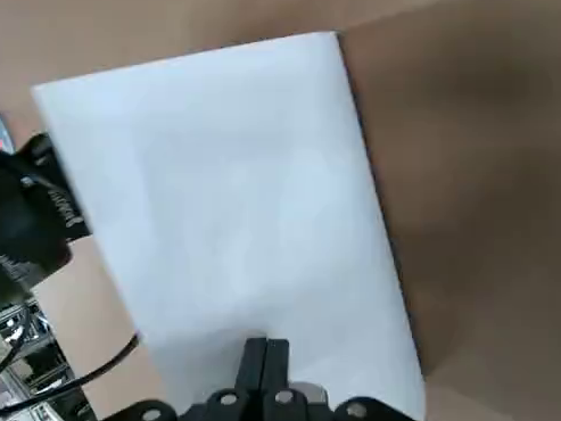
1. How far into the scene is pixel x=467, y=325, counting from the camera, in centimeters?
It's 22.7 cm away.
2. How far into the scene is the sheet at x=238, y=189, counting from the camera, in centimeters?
It's 16.7 cm away.
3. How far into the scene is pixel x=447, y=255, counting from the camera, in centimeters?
It's 21.9 cm away.
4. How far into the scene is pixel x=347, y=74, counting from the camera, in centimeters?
It's 22.0 cm away.
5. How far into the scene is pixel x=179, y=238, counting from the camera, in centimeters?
It's 15.8 cm away.
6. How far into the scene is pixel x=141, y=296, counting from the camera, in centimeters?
It's 15.5 cm away.
